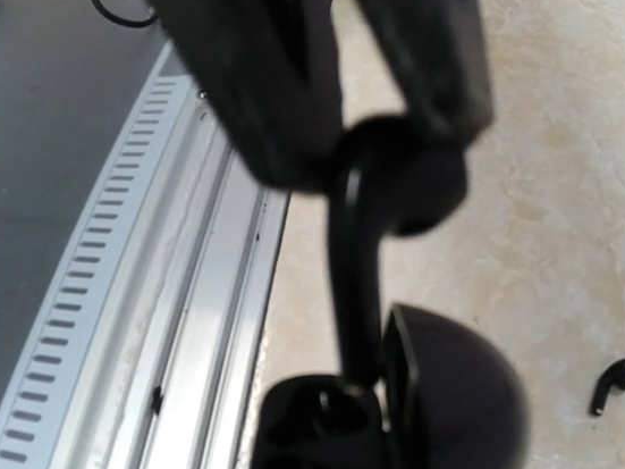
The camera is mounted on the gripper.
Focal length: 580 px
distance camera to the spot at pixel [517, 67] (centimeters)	40.8
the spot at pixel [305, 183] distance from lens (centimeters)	6.5
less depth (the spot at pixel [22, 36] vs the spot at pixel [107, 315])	spot at pixel [107, 315]
